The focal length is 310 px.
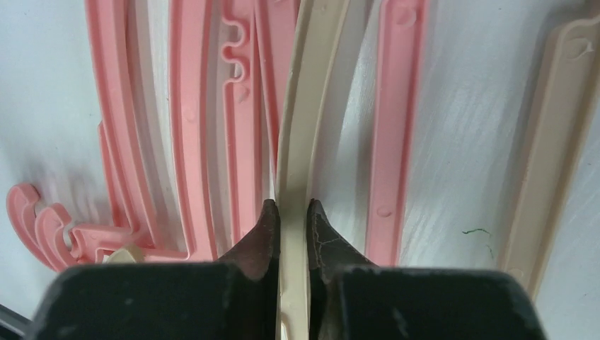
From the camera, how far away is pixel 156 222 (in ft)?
0.618

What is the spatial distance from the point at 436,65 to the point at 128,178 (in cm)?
17.1

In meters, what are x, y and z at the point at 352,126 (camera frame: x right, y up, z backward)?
(0.023, 0.019, -0.127)

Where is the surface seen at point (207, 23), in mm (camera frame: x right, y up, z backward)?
(-39, 64, -131)

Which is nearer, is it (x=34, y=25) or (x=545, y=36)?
(x=545, y=36)

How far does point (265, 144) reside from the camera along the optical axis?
0.475 feet

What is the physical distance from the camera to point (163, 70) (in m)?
0.150

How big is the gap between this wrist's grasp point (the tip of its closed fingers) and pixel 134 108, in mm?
101

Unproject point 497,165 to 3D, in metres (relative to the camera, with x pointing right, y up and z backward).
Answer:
(0.077, 0.002, -0.117)

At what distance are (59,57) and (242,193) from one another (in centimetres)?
13.0

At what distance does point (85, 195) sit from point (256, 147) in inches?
6.01

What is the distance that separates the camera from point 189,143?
0.156m

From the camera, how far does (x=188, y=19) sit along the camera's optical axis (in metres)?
0.132

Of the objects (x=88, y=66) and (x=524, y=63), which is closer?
(x=524, y=63)

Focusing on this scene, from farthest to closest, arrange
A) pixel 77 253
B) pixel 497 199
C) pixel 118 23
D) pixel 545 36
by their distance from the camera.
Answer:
pixel 77 253
pixel 118 23
pixel 497 199
pixel 545 36

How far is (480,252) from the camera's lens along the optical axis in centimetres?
13.4

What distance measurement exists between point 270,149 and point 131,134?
3.26 inches

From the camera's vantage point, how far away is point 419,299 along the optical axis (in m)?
0.032

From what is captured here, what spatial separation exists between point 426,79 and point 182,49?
105 millimetres

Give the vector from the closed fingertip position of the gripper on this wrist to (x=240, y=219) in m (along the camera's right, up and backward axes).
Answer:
(-0.029, -0.009, -0.014)

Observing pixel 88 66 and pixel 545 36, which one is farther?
pixel 88 66

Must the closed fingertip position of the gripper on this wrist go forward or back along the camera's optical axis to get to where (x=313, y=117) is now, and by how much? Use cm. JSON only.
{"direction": "back", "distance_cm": 3.0}

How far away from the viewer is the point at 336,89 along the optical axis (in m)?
0.123

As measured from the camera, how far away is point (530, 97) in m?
0.105

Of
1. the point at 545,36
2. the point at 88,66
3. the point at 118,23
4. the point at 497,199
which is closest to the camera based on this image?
the point at 545,36

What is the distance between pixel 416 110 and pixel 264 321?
9.3 centimetres

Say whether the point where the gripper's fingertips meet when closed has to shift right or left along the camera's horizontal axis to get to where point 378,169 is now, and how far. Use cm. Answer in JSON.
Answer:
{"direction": "right", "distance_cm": 3.6}
